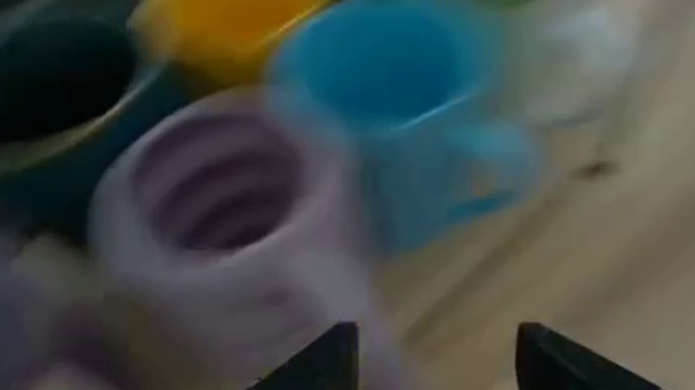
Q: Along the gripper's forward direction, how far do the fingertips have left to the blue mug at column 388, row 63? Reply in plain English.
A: In the pointing direction, the distance still to close between the jaws and the blue mug at column 388, row 63 is 17.0 cm.
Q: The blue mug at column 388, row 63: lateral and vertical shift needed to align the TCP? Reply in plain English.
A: You point straight at the blue mug at column 388, row 63 after moving 1.5 cm left and 5.6 cm up.
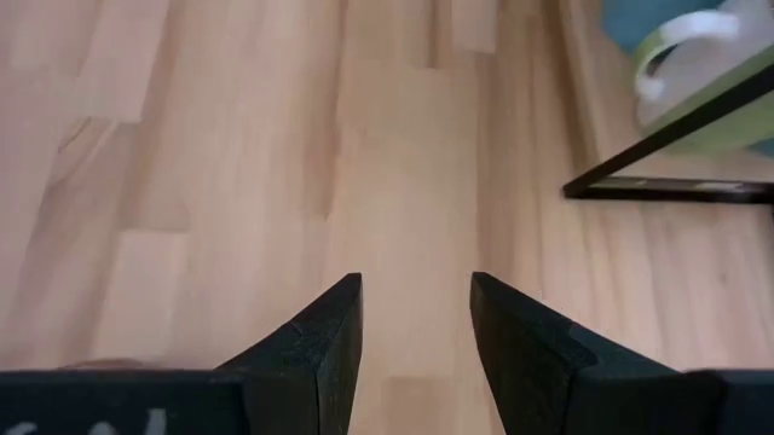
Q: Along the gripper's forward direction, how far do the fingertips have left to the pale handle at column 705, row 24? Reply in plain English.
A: In the pointing direction, the distance still to close between the jaws and the pale handle at column 705, row 24 is 13.9 cm.
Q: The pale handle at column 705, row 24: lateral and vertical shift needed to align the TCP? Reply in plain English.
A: You point straight at the pale handle at column 705, row 24 after moving 16.4 cm right and 8.1 cm up.
